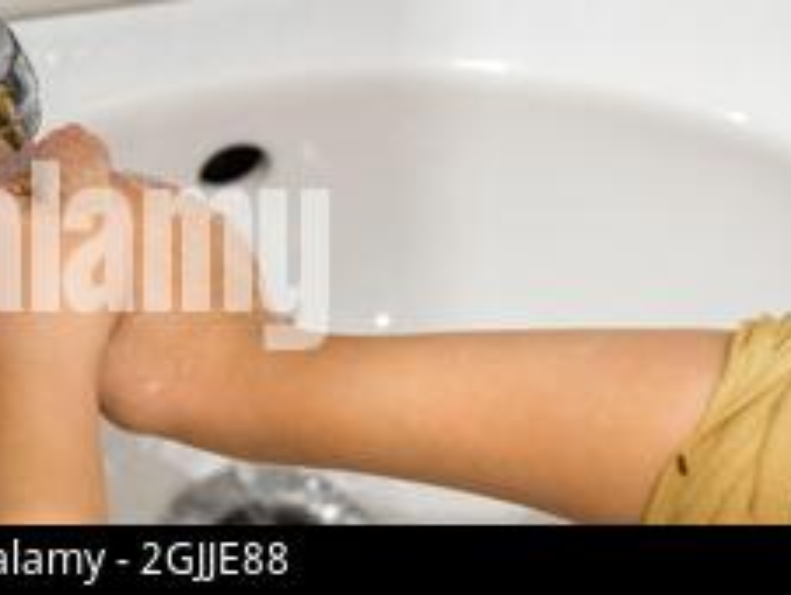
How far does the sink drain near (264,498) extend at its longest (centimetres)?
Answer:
Roughly 6.1 cm
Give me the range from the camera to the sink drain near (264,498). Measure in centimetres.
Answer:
Roughly 112.3 cm
